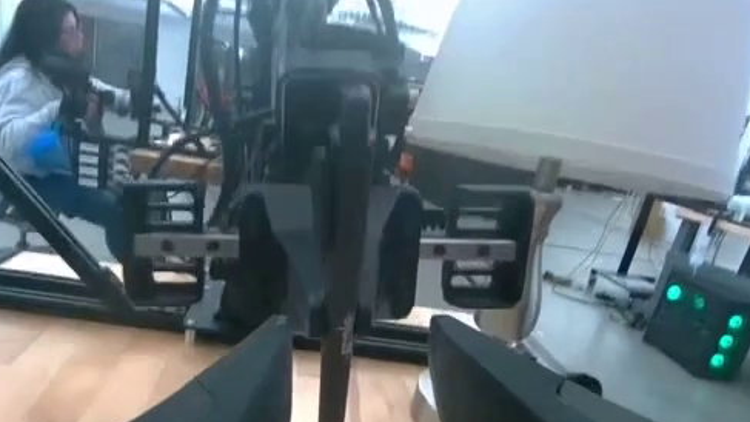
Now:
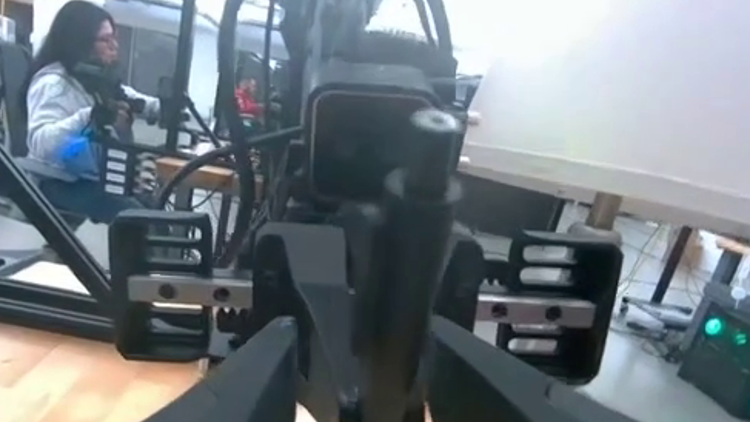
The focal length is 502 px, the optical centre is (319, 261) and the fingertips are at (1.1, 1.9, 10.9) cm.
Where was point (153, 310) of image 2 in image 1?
[154, 265]
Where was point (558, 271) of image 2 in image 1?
[489, 218]
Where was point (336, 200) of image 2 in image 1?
[303, 166]
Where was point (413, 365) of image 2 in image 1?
[360, 270]
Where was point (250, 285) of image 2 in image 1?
[236, 238]
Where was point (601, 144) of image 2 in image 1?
[536, 115]
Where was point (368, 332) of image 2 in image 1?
[326, 245]
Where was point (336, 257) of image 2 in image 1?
[305, 209]
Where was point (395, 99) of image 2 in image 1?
[345, 80]
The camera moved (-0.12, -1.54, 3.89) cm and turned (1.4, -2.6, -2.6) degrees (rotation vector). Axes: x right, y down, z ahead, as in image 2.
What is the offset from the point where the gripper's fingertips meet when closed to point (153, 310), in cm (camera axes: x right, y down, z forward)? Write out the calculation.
Same point in image 1: (154, 265)
Lens distortion: small
Corrected for the turn = (154, 265) rotated by (-1.4, 2.6, 2.6) degrees = (179, 270)
Parallax in y = 270 - 310 = -40 px
Pixels from centre = 270 - 261 = 9 px
Depth = (focal length · move down - pixels from centre · move ahead) / parallax = (502 · (-1.54) - 9 · 3.89) / (-40) = (-773.08 - 35.01) / (-40) = -808.09 / (-40) = 20.2 cm
Right of the camera = (x - centre x) · depth / focal length = (153 - 319) · 20.2 / 502 = -6.7 cm
Down from the camera = (y - centre y) · depth / focal length = (310 - 261) · 20.2 / 502 = 2.0 cm
From the fingertips = (right, down, depth) - fingertips = (-6.7, 2.0, 20.2) - (1.1, 1.9, 10.9) = (-7.8, 0.1, 9.3) cm
Between the fingers? no
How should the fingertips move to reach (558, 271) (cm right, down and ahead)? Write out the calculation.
Same point in image 1: (489, 218)
Lens distortion: small
Corrected for the turn = (489, 218) rotated by (-1.4, 2.6, 2.6) degrees = (516, 238)
Parallax in x = 516 - 558 = -42 px
Pixels from centre = 516 - 319 = 197 px
Depth = (focal length · move right - pixels from centre · move ahead) / parallax = (502 · (-0.12) - 197 · 3.89) / (-42) = (-60.24 - 766.33) / (-42) = -826.57 / (-42) = 19.7 cm
Right of the camera = (x - centre x) · depth / focal length = (558 - 319) · 19.7 / 502 = 9.4 cm
Down from the camera = (y - centre y) · depth / focal length = (271 - 261) · 19.7 / 502 = 0.4 cm
From the fingertips = (right, down, depth) - fingertips = (9.4, 0.4, 19.7) - (1.1, 1.9, 10.9) = (8.3, -1.5, 8.8) cm
Between the fingers? no
